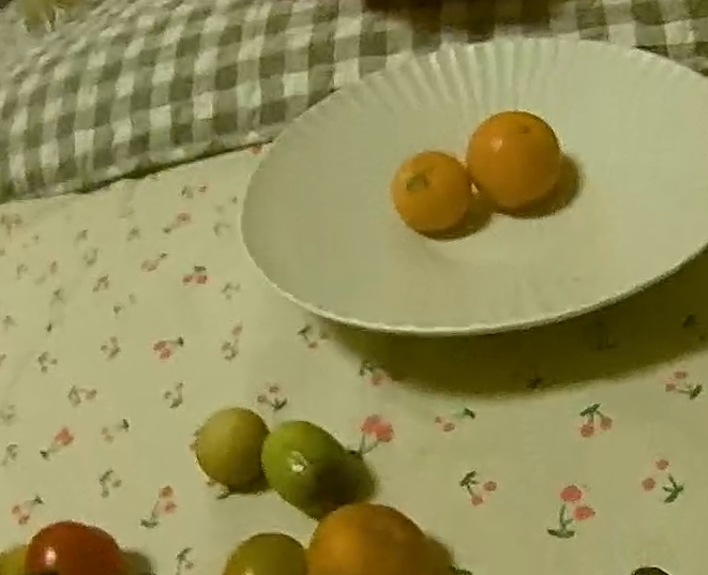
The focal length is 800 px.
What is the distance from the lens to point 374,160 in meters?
0.373

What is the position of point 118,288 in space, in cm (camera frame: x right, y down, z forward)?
(-12.4, -0.1, 40.9)

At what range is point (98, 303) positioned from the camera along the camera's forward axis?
0.407m

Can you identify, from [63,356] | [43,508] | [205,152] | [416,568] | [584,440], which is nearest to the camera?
[416,568]

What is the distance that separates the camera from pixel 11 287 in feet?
1.496

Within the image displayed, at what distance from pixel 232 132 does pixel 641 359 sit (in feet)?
0.947

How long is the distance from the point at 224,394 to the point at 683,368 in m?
0.176

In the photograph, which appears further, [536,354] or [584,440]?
[536,354]

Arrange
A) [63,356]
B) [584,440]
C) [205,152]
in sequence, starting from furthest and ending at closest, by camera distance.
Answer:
[205,152] → [63,356] → [584,440]

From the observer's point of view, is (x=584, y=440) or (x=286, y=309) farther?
(x=286, y=309)

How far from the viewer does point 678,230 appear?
0.881 ft

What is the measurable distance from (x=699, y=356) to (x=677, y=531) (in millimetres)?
71

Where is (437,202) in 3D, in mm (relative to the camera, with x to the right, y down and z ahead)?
(34, -35, 330)

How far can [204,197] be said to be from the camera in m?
0.457

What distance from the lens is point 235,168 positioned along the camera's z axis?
459mm

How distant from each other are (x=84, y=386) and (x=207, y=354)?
0.220ft

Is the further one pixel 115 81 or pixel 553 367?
pixel 115 81

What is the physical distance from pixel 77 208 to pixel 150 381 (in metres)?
0.205

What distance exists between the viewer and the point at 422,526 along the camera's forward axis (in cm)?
24.2

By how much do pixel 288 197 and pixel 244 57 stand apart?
0.538ft

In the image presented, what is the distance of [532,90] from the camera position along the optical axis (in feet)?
1.233

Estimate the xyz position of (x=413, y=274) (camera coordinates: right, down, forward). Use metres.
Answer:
(0.024, -0.005, 0.316)

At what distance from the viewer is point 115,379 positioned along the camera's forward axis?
35.2 cm
